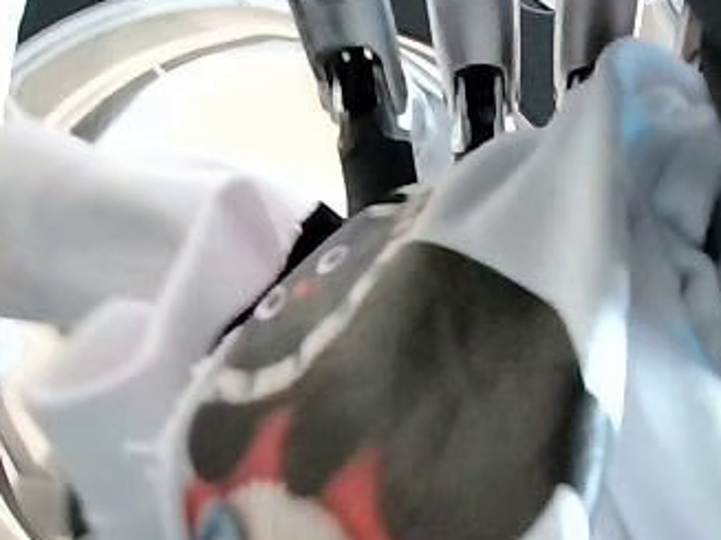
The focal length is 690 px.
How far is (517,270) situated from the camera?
7.7cm

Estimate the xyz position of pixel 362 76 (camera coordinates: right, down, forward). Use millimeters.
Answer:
(1, -38, 141)

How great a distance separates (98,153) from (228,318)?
0.045 meters

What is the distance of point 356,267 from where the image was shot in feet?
0.293

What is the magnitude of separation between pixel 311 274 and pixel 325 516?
0.033 m

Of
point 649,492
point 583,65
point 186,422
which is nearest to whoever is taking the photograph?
point 649,492

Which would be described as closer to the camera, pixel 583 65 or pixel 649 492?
pixel 649 492

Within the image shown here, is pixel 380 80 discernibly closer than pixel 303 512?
No

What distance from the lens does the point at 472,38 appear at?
14.0cm

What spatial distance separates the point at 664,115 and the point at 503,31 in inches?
2.71

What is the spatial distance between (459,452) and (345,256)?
0.032 m

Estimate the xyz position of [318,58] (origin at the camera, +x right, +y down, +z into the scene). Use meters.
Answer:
(-0.007, -0.040, 0.139)

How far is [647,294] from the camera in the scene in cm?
7.3

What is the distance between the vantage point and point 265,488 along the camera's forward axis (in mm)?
82

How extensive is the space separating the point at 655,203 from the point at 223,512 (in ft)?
0.207

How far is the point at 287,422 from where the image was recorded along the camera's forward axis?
0.273 ft

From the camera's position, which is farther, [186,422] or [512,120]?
[512,120]

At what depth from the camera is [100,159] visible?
133mm

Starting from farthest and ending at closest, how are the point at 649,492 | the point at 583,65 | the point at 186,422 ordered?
the point at 583,65, the point at 186,422, the point at 649,492

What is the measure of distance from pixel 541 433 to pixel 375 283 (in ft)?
0.093

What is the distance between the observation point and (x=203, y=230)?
11.5 centimetres

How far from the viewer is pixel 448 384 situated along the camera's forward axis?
2.97 inches

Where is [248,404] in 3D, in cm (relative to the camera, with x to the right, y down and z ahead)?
(-1.3, 1.7, 8.8)
